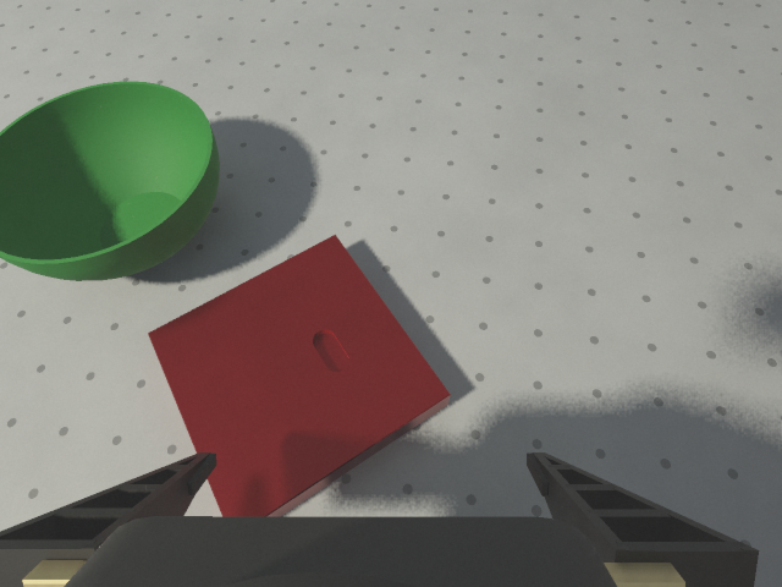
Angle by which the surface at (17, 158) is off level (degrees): 78
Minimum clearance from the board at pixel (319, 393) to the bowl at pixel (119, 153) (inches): 1.0
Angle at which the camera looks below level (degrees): 61
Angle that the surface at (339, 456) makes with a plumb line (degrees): 89
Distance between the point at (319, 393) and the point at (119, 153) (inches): 7.2
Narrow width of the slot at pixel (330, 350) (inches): 0.4
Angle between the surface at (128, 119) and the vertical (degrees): 22
